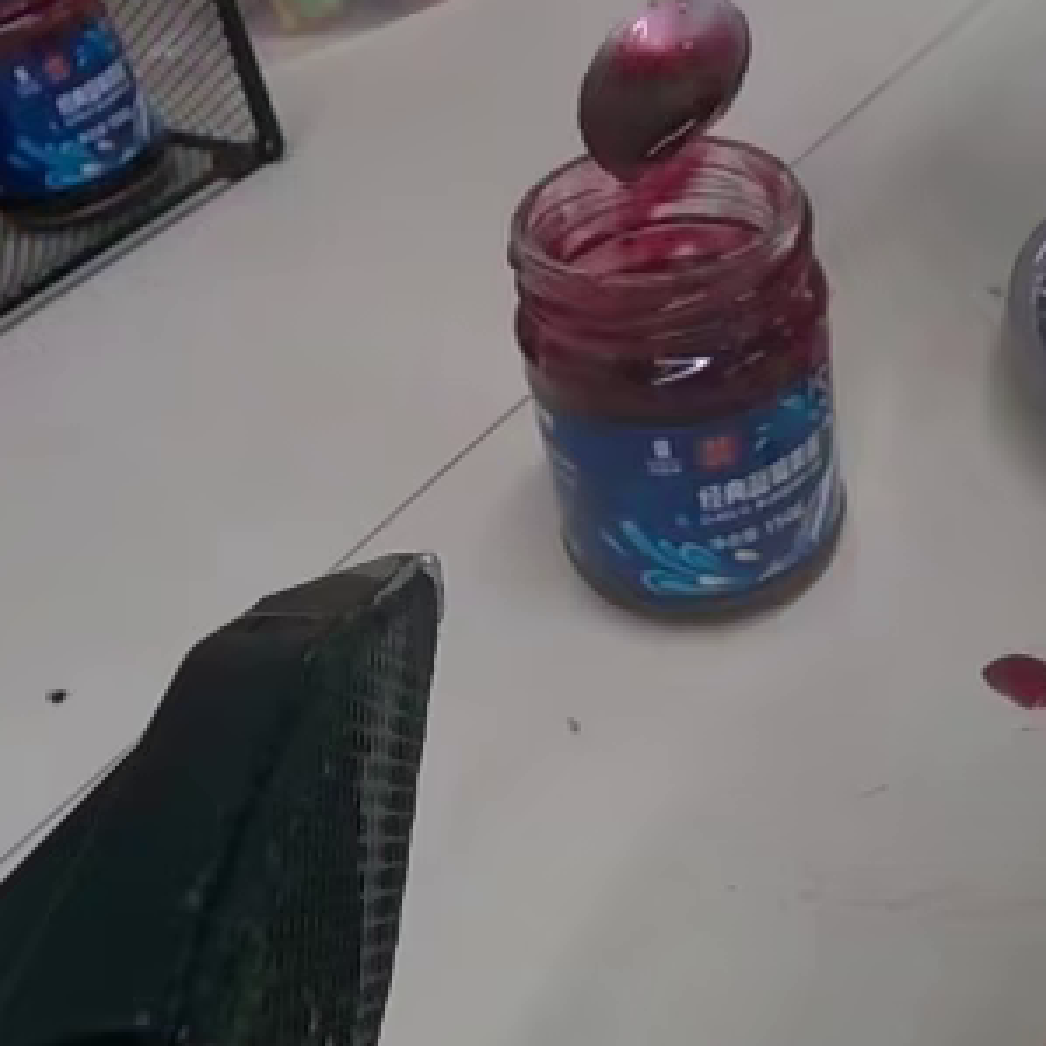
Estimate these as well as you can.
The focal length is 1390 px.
Q: Does the dark red jam located at (669, 288) stretch wider than 0.09 m? Reply YES or NO.
A: NO
Q: Camera-to-dark red jam located at (669, 288) range?
A: ~0.230 m
Q: What's the biggest dimension of the dark red jam located at (669, 288)?
A: ~0.085 m
